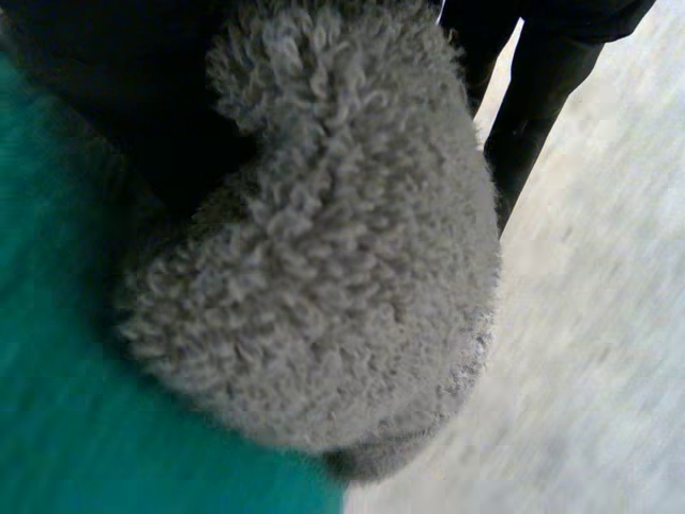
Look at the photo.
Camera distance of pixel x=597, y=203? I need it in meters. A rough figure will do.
0.48

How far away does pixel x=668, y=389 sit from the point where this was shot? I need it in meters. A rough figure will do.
0.43

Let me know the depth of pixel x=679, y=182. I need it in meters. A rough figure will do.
0.49

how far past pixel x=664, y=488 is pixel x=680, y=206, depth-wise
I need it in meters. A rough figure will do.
0.07

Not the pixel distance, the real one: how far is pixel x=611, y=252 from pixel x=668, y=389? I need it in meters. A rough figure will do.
0.15

